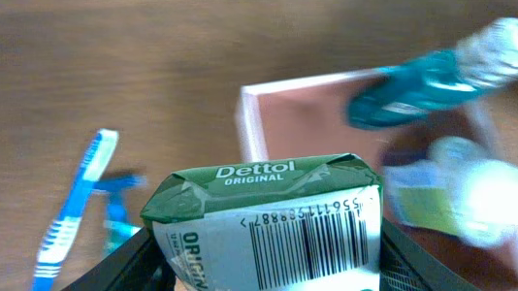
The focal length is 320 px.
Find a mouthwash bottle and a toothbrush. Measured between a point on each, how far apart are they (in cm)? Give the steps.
Mouthwash bottle: at (446, 78), depth ≈ 22.0 cm
Toothbrush: at (58, 239), depth ≈ 27.1 cm
Gap in the image plane ≈ 33.6 cm
Depth gap = 27.1 - 22.0 = 5.1 cm
Total distance = √(gap in the image plane² + depth gap²) = √(33.6² + 5.1²) = 34.0 cm
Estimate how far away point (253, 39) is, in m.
0.344
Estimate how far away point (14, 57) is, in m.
0.302
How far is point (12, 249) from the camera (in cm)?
26.6
